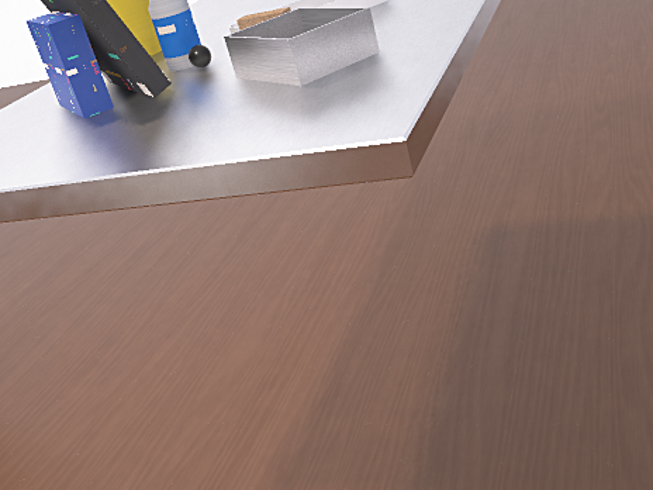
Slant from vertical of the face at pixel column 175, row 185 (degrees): 0
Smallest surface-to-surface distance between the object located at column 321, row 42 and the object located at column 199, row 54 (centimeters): 8.9
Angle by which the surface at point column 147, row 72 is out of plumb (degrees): 1
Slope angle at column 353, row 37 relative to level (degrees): 90
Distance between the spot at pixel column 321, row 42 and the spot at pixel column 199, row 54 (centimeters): 21.2
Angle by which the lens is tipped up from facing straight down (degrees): 65
